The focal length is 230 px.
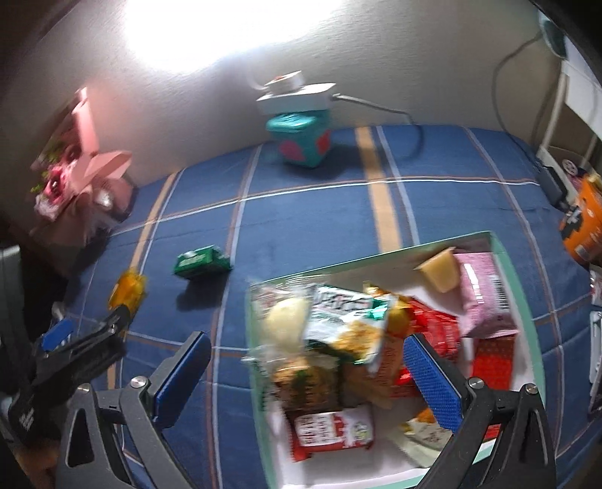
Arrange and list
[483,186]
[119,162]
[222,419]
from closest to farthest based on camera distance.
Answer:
1. [222,419]
2. [483,186]
3. [119,162]

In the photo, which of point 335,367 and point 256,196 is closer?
point 335,367

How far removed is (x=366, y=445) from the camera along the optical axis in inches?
6.04

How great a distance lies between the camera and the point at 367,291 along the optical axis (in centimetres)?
21.9

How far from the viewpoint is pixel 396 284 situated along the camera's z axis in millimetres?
236

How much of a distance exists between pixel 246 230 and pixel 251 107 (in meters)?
0.244

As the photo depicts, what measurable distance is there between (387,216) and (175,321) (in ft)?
1.042

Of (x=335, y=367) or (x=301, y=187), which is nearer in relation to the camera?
(x=335, y=367)

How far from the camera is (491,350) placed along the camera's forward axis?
165mm

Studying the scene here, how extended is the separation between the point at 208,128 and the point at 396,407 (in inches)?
21.18

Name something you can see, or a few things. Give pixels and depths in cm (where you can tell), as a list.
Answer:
- yellow packet (128,288): 29.1 cm
- orange container (583,226)
- green packet (201,261): 26.1 cm
- pale green box (513,287)

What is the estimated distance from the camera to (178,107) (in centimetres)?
32.2

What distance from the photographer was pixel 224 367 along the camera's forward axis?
23.7 centimetres

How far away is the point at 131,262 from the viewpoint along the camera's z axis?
1.186ft

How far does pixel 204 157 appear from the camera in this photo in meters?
0.440

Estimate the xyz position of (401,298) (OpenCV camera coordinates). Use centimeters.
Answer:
(8.9, 3.1, 19.9)

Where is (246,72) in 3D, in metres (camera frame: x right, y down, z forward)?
(-0.098, -0.324, 0.278)

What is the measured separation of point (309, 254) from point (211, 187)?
0.818ft
